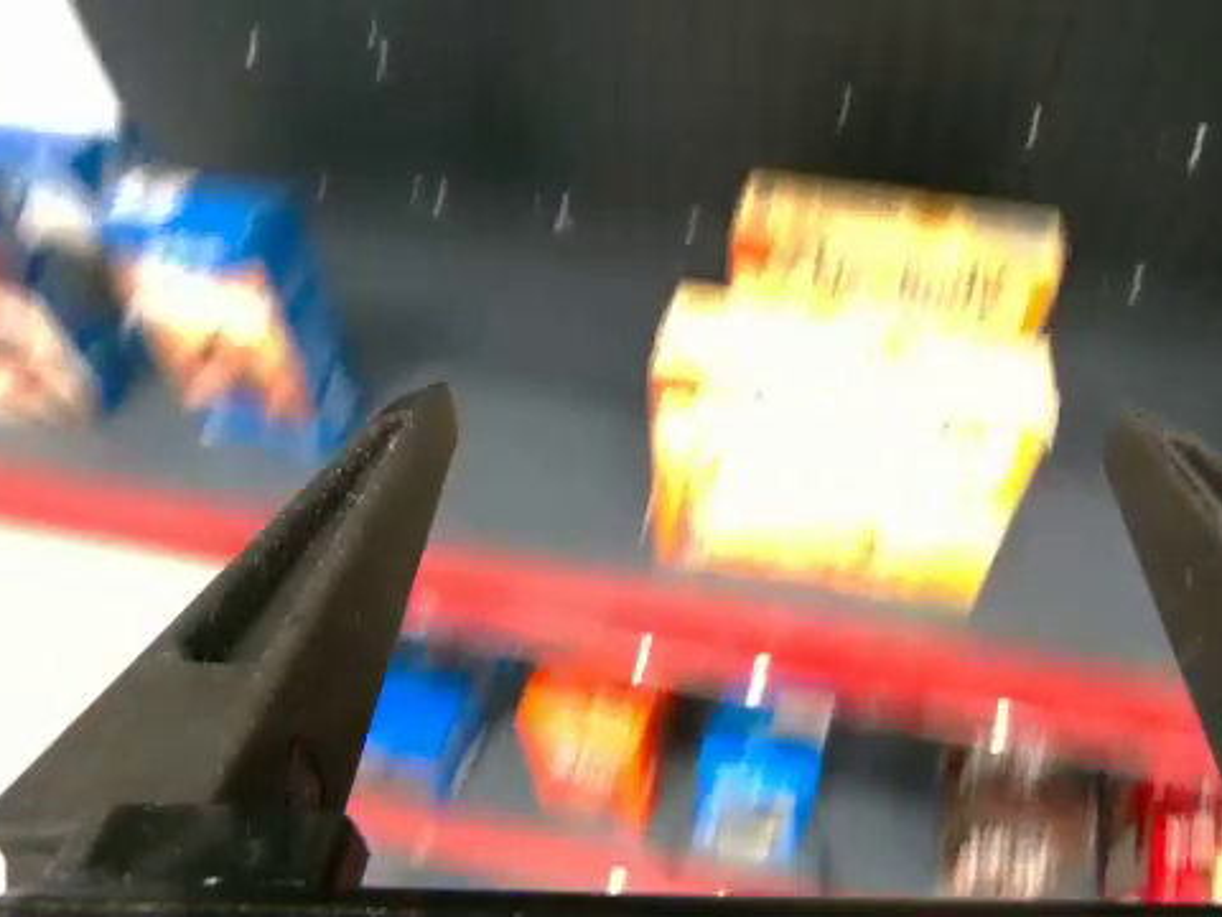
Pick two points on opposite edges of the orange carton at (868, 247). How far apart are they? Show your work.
Real size ~ 17.4 cm
Edges: (733, 228), (1061, 275)
Size in pixels = sqrt((1061 - 733)**2 + (275 - 228)**2) = 331 px
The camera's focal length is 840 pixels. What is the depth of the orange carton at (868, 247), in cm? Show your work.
Distance from the camera = focal length * real size / size in pixels = 840 * 17.4 / 331 = 44.2 cm
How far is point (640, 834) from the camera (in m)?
0.76
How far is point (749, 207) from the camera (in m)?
0.46
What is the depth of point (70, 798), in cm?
6.4
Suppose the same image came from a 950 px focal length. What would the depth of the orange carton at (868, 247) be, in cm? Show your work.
Distance from the camera = focal length * real size / size in pixels = 950 * 17.4 / 331 = 49.9 cm
